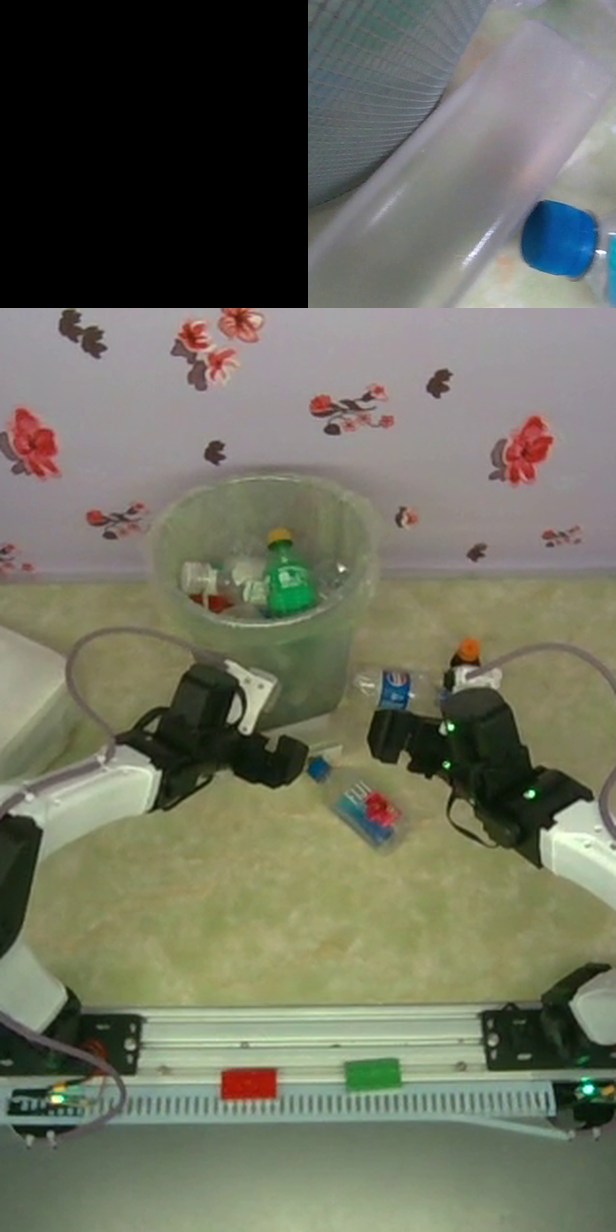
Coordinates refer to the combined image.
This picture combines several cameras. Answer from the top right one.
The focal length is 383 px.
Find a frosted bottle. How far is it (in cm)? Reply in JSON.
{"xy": [434, 237], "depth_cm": 13.5}
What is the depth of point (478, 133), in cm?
15.0
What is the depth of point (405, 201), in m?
0.141
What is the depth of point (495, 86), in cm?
15.7
